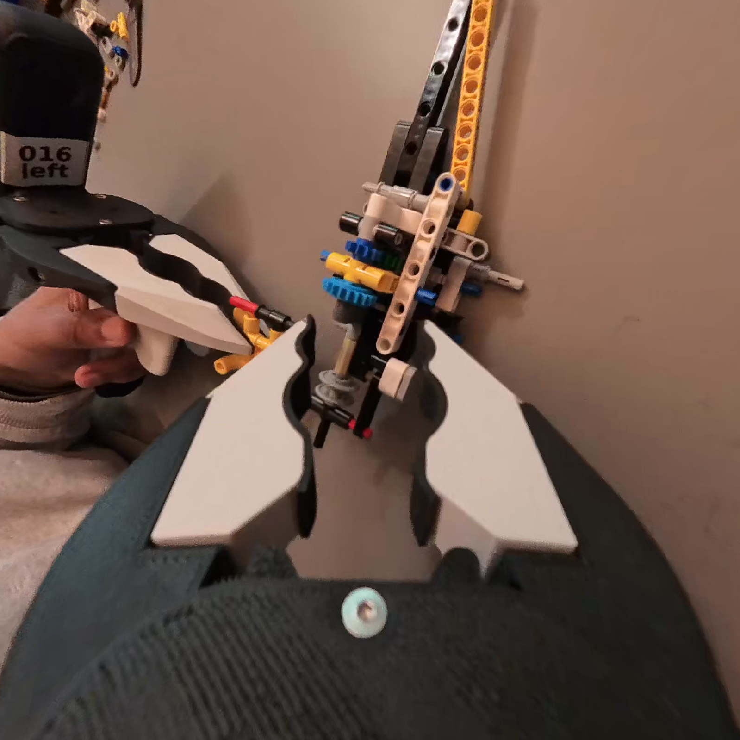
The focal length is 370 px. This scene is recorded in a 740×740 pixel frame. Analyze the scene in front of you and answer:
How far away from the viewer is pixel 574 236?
0.15 metres

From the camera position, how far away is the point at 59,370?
239mm

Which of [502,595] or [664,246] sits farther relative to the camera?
[664,246]

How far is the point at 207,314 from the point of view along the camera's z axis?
0.17m

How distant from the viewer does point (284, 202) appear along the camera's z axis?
0.22 meters

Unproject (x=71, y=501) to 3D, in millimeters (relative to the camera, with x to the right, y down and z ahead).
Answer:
(-225, 97, 286)

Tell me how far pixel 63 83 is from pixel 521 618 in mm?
269

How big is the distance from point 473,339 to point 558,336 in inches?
1.40

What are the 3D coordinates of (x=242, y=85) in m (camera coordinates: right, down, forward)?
(-0.077, -0.176, 0.220)

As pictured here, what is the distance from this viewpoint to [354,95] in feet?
0.61

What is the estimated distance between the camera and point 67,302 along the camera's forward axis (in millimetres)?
216

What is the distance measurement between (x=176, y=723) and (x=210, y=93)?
0.30 m

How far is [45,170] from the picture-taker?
0.656 feet

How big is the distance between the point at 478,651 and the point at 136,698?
0.04 metres

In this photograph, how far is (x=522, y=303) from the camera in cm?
16.2

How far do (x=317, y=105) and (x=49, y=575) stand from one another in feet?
0.74

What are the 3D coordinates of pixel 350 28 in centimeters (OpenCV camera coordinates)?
(-0.9, -17.7, 18.3)

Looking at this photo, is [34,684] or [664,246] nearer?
[34,684]

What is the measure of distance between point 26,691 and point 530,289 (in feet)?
0.58

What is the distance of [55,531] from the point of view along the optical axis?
10.62 inches
